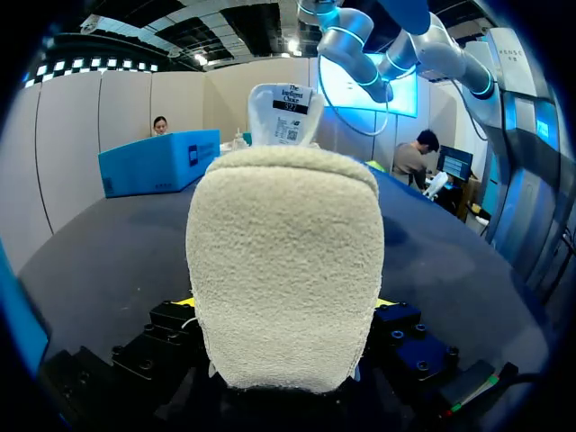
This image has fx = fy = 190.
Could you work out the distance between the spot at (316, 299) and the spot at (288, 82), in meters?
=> 2.521 meters.
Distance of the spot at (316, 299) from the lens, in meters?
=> 0.049 meters.
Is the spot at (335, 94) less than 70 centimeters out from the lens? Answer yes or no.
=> No.
